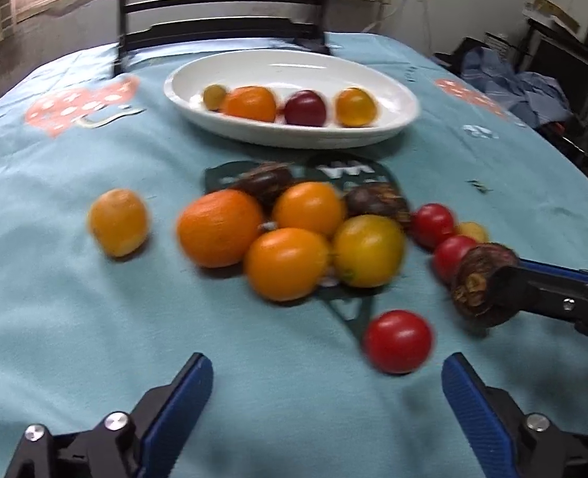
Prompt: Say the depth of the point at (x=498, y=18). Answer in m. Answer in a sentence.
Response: Looking through the camera, the point at (x=498, y=18) is about 1.071 metres away.

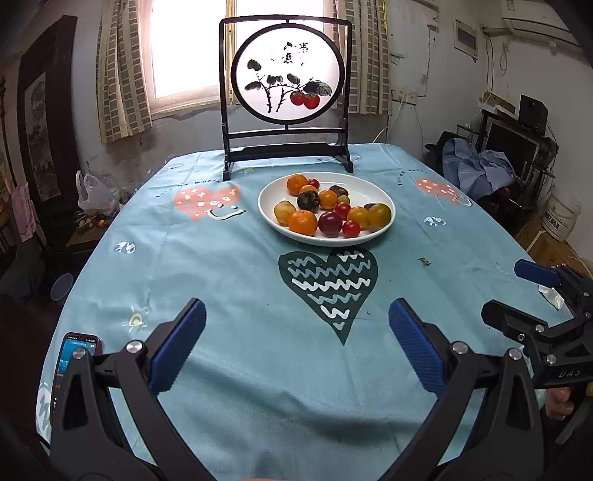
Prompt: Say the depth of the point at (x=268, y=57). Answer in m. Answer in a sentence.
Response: Looking through the camera, the point at (x=268, y=57) is about 0.465 metres away.

